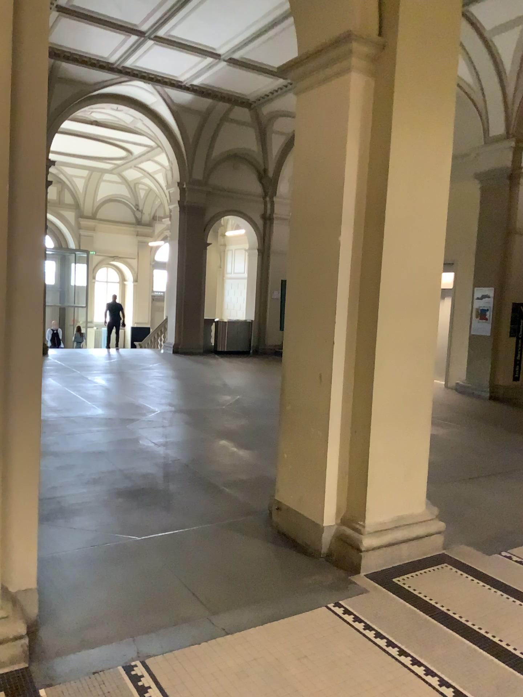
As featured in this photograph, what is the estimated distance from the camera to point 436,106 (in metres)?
3.65

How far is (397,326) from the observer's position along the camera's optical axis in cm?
362

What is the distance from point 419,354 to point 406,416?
412mm

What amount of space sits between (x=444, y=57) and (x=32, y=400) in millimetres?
3155

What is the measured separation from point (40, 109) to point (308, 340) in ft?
6.91

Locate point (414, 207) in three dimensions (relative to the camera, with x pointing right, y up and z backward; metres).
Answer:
(0.97, 0.84, -3.64)

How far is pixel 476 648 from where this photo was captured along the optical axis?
277cm

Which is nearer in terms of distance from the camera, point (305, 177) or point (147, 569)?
point (147, 569)

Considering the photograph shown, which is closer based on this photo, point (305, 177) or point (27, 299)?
point (27, 299)

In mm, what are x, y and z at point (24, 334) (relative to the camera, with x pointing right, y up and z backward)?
(-1082, 27, -2654)

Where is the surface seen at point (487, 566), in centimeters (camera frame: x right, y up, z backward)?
(143, -142, -365)

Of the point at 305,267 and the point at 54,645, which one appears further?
the point at 305,267

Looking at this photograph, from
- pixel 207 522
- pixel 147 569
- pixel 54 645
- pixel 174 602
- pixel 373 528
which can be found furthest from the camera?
pixel 207 522

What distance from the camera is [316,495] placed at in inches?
150

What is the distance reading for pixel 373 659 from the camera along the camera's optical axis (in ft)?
8.70

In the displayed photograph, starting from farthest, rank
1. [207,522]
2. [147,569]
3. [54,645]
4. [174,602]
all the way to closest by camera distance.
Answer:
[207,522] → [147,569] → [174,602] → [54,645]

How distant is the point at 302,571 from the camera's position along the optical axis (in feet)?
11.4

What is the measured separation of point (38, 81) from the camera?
8.16 ft

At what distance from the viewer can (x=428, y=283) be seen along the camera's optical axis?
3725 mm

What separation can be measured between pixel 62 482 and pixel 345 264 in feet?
9.78

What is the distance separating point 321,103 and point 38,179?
77.5 inches

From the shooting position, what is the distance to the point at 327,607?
3.07 m

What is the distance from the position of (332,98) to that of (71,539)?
10.8 ft
